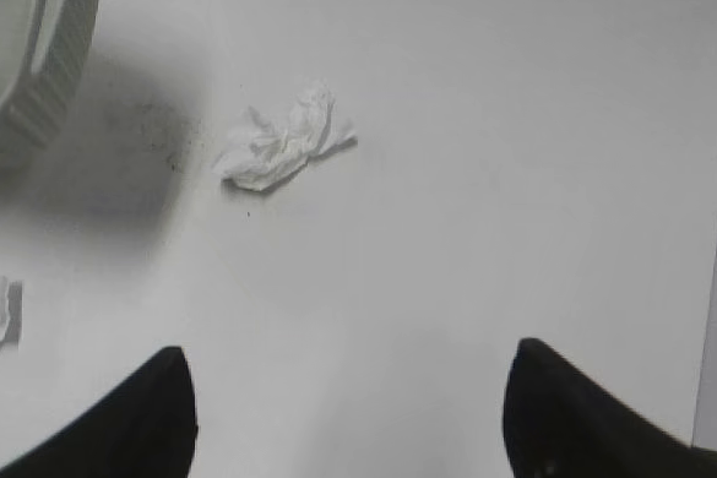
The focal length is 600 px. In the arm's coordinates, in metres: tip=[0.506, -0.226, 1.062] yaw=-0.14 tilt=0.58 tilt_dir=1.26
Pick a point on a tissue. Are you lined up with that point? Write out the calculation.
Tissue: pixel (264, 152)
Where the gripper would land: (300, 368)
Gap right in the image ≈ -0.025 m
Gap up in the image ≈ 0.137 m
Image right, in the arm's axes = (cos(yaw), sin(yaw)) = (cos(-0.14), sin(-0.14)) = (0.990, -0.140)
Image up, in the arm's axes = (-sin(yaw), cos(yaw)) = (0.140, 0.990)
Move = gap right × image right + gap up × image up = -0.025 × (0.990, -0.140) + 0.137 × (0.140, 0.990) = (-0.006, 0.139) m
New position = tip + move = (0.506, -0.226) + (-0.006, 0.139) = (0.500, -0.087) m
Distance to move = √((-0.006)² + 0.139²) = 0.139 m
Lined up (within 0.02 m)? 0.139 ≥ 0.02, so no
